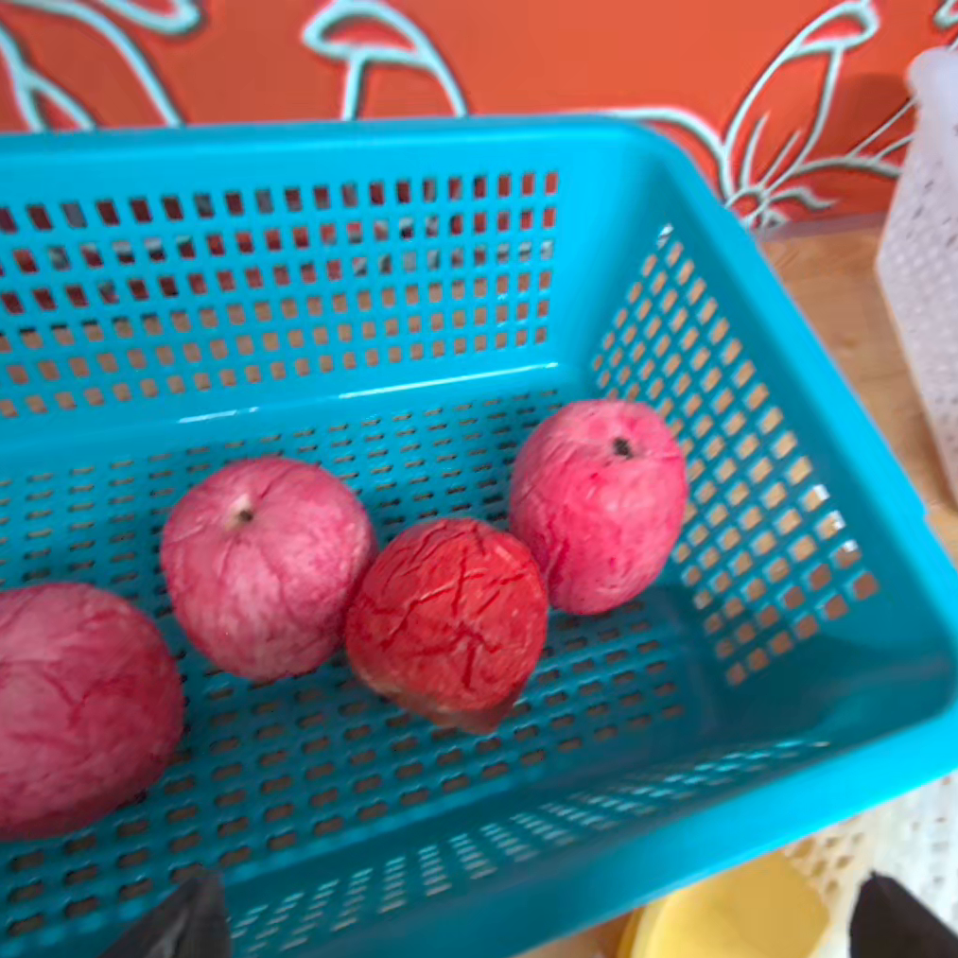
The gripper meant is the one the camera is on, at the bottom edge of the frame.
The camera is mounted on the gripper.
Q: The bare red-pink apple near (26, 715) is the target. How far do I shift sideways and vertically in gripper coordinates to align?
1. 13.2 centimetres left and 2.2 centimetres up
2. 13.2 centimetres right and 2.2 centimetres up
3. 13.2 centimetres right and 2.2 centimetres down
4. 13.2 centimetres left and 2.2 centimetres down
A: 4.
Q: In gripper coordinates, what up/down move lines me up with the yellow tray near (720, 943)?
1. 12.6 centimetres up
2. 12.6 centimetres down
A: 2.
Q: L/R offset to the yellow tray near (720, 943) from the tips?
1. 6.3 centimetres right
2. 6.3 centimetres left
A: 1.
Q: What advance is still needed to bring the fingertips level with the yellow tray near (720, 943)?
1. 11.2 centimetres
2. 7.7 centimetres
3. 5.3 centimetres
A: 2.
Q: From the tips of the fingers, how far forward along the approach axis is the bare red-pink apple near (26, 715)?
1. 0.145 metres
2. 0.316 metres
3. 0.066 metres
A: 3.
